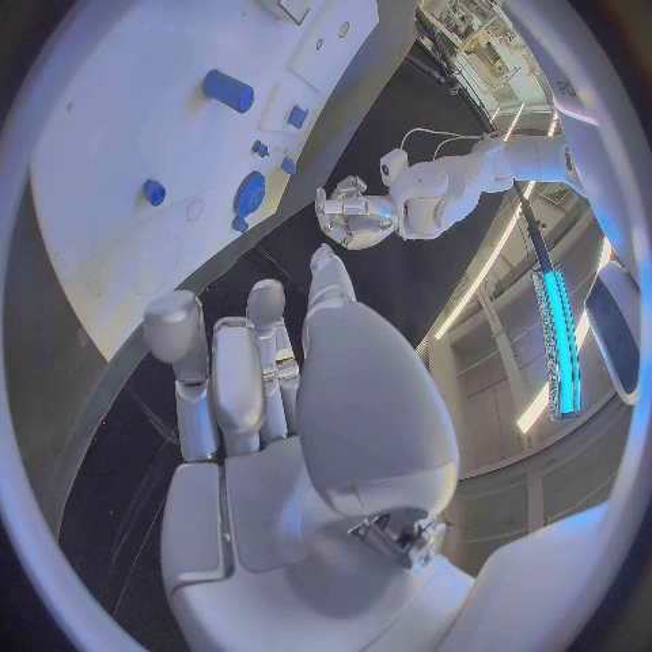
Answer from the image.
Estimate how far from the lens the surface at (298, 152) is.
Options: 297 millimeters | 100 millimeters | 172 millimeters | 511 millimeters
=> 297 millimeters
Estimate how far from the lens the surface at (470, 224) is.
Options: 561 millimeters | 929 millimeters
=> 929 millimeters
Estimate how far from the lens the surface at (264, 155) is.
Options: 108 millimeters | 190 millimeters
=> 190 millimeters
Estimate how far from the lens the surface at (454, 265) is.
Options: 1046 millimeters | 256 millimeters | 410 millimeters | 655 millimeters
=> 1046 millimeters
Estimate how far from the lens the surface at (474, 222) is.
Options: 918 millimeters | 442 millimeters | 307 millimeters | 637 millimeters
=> 918 millimeters
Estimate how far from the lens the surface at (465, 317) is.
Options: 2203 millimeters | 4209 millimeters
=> 2203 millimeters
